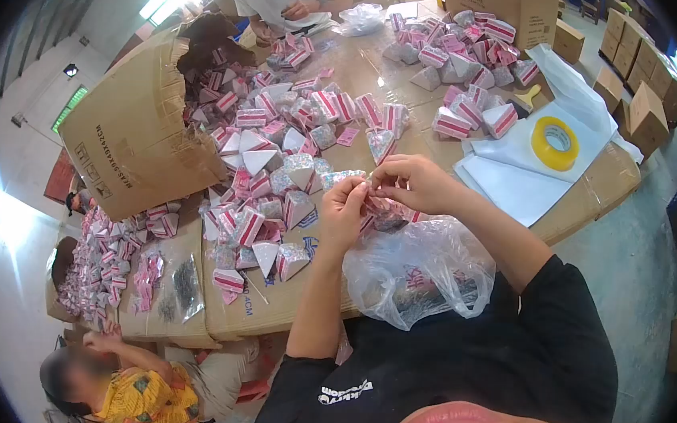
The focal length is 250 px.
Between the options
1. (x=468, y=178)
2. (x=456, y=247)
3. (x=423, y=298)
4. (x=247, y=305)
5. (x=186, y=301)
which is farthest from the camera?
(x=186, y=301)

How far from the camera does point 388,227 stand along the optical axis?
19.80 inches

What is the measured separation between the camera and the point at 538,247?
0.291 metres

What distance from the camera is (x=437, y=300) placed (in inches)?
15.70

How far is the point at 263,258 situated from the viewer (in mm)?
557

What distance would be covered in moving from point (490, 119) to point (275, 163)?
0.551 metres

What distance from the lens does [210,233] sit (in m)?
0.655

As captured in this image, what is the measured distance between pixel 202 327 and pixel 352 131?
74.3 centimetres

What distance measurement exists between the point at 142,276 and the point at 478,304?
3.801ft

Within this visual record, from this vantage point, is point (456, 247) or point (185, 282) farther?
point (185, 282)

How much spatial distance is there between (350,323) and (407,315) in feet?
1.079

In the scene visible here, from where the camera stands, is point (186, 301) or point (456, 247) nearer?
point (456, 247)

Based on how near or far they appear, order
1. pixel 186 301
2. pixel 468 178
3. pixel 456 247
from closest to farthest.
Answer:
1. pixel 456 247
2. pixel 468 178
3. pixel 186 301

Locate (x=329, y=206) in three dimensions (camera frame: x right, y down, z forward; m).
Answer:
(-0.013, -0.007, 0.367)

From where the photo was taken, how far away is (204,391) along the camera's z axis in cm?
65.4

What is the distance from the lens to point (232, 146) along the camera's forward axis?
23.69 inches

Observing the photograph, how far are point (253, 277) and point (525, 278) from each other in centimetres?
62.1

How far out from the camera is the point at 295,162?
56.1 centimetres

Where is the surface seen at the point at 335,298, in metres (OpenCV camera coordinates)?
(-0.006, 0.143, 0.389)

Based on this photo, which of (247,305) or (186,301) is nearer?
(247,305)

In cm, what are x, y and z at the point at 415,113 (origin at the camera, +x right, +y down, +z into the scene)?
(21.0, -27.2, 61.8)

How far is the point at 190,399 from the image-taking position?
0.577 meters

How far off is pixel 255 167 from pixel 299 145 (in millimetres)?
125
